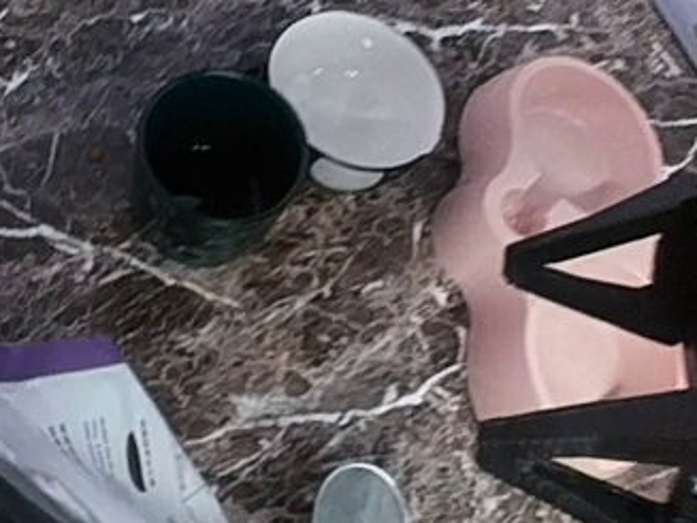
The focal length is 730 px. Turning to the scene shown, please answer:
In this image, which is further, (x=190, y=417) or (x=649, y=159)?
(x=649, y=159)

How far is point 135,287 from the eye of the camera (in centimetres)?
40.9

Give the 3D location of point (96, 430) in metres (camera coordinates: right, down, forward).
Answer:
(-0.064, 0.044, 0.178)

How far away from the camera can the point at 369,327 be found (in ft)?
1.477

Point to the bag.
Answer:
(75, 481)

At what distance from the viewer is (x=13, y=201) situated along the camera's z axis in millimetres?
399

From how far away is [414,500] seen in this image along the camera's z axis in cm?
42.5

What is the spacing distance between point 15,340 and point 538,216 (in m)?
0.327

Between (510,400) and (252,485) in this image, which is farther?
(510,400)

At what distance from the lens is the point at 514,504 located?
1.463 ft

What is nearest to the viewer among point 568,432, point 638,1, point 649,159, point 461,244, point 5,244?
point 568,432

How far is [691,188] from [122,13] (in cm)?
38.1

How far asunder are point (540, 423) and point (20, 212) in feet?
1.080

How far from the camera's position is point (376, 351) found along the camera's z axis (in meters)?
0.447

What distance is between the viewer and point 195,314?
0.416 metres

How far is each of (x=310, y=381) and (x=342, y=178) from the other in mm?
119

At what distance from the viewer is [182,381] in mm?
401

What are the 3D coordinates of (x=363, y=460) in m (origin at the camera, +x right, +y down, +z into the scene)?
(0.010, 0.116, 0.422)
